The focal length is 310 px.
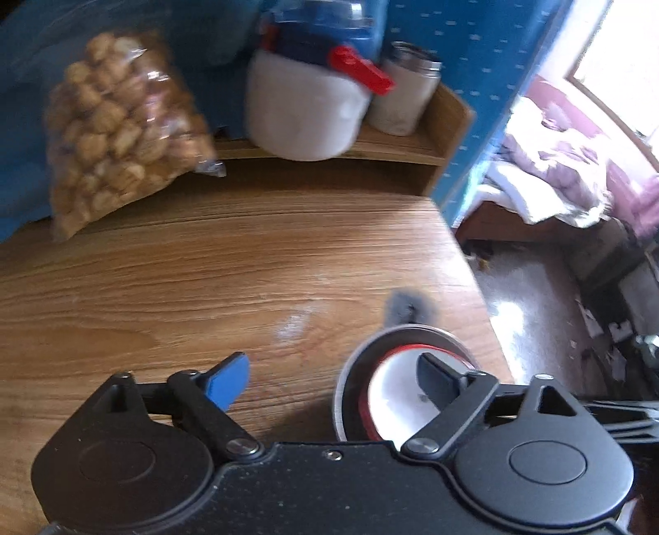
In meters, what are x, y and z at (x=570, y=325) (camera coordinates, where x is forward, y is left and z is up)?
(1.335, -1.328, -0.247)

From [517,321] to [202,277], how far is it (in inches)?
55.97

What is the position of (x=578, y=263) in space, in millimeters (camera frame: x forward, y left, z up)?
(1504, -1559, 117)

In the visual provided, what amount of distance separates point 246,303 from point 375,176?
0.24 meters

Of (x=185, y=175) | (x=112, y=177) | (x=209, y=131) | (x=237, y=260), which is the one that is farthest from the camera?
(x=185, y=175)

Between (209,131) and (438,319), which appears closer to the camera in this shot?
(209,131)

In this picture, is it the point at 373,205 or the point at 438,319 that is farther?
the point at 373,205

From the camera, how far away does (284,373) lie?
23.3 centimetres

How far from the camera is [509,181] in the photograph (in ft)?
3.17

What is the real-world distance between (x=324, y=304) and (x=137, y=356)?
6.65 inches

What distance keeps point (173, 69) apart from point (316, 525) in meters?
0.29

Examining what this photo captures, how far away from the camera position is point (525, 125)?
3.856ft

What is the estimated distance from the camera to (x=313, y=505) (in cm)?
4.2

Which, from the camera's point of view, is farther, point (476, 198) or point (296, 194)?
point (476, 198)

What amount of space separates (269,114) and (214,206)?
0.406 feet

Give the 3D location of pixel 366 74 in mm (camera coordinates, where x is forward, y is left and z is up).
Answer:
(200, -26, 161)

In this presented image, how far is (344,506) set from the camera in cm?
4.2

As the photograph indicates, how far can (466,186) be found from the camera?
47.9 centimetres

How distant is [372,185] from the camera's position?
378 millimetres

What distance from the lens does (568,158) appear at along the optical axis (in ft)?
3.31

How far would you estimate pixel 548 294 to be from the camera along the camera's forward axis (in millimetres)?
1417

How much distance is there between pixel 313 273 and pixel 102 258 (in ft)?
0.71

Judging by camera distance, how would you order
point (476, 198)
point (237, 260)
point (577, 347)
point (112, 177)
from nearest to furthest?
point (112, 177)
point (237, 260)
point (476, 198)
point (577, 347)
